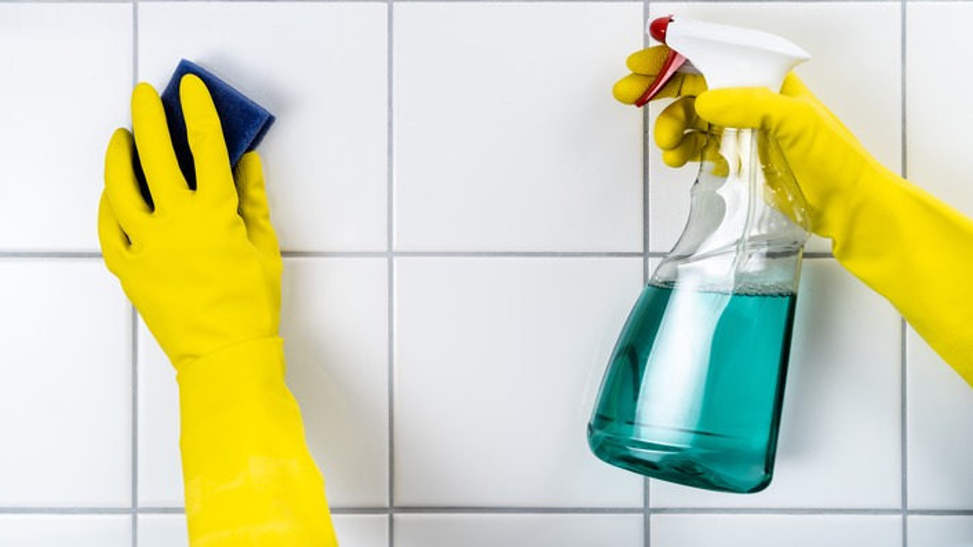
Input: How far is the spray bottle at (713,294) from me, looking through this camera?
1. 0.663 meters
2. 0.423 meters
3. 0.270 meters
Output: 1
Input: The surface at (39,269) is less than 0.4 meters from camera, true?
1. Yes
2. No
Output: 2
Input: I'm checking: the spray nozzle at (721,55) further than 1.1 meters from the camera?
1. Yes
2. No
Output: 2
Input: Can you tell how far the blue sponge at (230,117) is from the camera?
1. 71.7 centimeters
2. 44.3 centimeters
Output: 1
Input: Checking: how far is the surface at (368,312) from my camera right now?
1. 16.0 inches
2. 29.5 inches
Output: 2
